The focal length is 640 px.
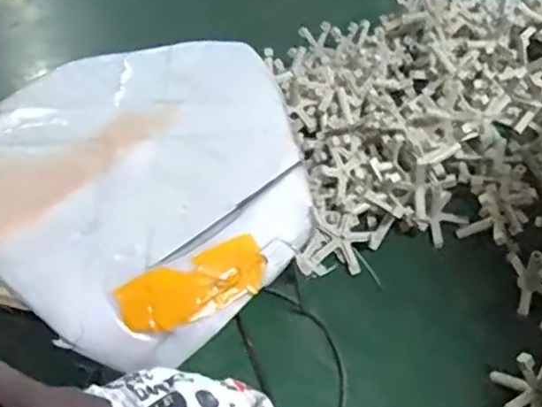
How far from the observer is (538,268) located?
0.89 meters

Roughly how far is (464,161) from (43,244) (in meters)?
0.73

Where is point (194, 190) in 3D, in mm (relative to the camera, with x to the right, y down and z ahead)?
(-58, -10, 497)

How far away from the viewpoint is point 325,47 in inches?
49.48

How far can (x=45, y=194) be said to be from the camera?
526 millimetres

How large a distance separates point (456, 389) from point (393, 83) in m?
0.58

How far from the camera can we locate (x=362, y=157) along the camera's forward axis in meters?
1.06

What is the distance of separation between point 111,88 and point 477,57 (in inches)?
30.08

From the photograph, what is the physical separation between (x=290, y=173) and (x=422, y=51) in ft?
2.59

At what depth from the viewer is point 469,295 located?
3.035 ft

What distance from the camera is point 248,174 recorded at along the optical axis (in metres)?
0.50

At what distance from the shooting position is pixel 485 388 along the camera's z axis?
2.792ft

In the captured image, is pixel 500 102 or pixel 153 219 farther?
pixel 500 102

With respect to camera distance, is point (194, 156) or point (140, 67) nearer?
point (194, 156)

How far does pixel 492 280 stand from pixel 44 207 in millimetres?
661

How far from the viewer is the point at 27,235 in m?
0.50

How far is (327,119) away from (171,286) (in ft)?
2.21

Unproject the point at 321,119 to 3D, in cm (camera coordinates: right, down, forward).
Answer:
(8.5, -14.0, 106.7)

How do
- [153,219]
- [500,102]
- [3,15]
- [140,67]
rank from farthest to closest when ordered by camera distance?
[3,15] > [500,102] > [140,67] > [153,219]

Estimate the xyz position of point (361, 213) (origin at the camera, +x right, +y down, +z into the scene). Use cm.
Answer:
(14.1, 1.6, 98.9)

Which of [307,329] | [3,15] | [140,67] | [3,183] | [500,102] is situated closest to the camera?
[3,183]

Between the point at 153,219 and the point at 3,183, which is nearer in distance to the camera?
the point at 153,219

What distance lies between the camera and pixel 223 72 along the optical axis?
60.1cm
